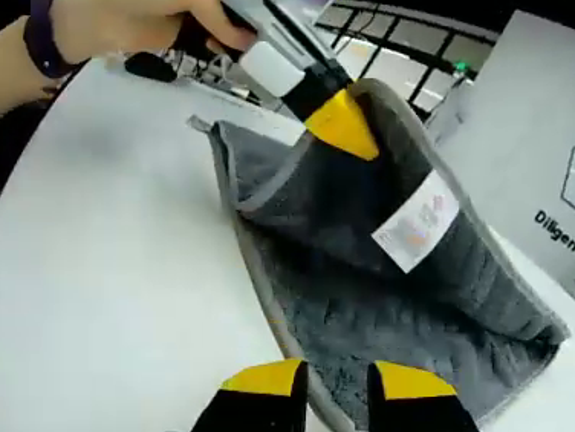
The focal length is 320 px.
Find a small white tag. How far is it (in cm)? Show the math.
Location: (412, 232)
Edge pixels: (390, 255), (450, 191)
Size in the image = sqrt((450 - 390)^2 + (255 - 191)^2) = 88 px
Physical size ≈ 4.8 cm
Depth = focal length * physical size / size in the image = 320 * 4.8 / 88 = 17.5 cm
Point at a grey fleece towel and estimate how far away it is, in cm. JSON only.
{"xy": [462, 319], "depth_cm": 23.9}
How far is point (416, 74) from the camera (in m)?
3.94
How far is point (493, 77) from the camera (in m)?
2.54
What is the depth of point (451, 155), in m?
2.77
